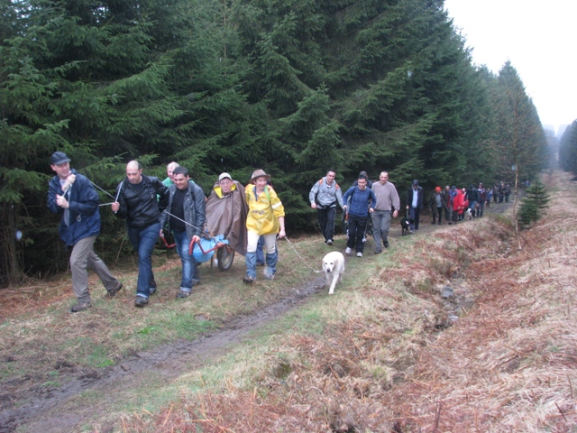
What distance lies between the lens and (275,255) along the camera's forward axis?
8430mm

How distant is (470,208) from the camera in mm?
24109

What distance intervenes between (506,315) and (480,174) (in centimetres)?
3306

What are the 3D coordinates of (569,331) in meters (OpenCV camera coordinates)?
(3.23, 1.32, 4.95)

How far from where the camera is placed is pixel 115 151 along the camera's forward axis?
1082cm

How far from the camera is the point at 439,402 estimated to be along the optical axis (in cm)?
369

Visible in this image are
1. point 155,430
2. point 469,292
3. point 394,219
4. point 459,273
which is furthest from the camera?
point 394,219

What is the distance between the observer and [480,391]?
390 centimetres

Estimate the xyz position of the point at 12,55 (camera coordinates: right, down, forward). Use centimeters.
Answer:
(-507, -295, 790)

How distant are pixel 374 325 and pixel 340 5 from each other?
1541cm

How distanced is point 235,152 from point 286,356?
32.3ft

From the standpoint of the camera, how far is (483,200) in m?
29.6

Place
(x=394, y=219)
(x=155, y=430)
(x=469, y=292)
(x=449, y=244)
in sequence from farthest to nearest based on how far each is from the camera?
(x=394, y=219)
(x=449, y=244)
(x=469, y=292)
(x=155, y=430)

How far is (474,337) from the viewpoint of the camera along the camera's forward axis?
5.75 m

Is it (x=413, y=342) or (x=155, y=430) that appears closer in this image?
(x=155, y=430)

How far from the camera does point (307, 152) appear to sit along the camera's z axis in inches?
579

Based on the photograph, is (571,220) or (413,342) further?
(571,220)

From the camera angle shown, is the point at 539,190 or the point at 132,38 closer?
the point at 132,38

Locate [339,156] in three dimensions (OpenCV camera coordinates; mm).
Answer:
(1795, -2112, 15172)

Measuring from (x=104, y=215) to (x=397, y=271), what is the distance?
6822 millimetres

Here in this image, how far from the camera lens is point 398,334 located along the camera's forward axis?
616cm

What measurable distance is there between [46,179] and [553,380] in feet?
29.5

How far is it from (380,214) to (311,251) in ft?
7.46
